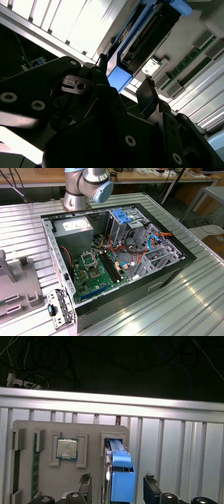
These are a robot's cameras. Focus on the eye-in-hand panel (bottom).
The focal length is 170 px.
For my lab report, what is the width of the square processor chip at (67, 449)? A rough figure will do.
36 mm
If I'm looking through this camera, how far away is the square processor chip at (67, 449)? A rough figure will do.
283 mm
